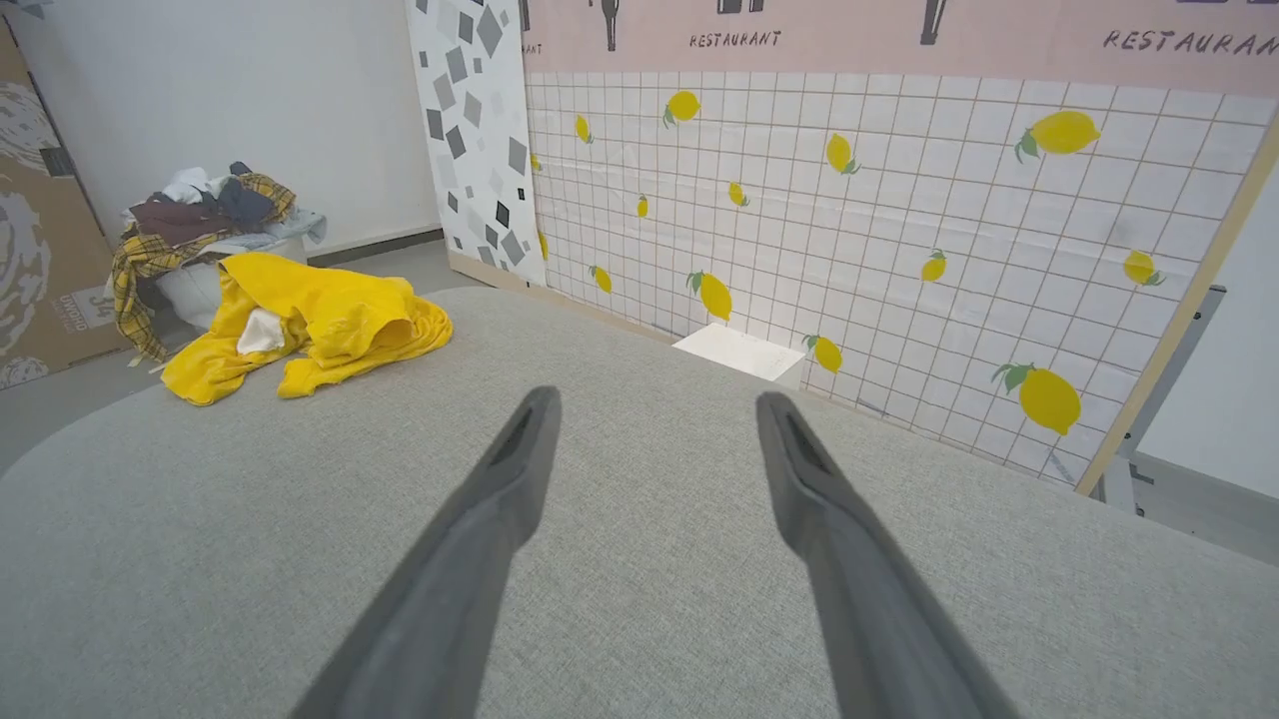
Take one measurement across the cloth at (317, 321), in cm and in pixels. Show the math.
Actual size ≈ 22.4 cm
Endpoints: (210, 330), (443, 311)
Size in the image = √((443 − 210)² + (330 − 311)²) = 234 px
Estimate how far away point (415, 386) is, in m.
0.419
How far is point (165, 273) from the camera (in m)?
1.158
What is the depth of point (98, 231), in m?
1.136
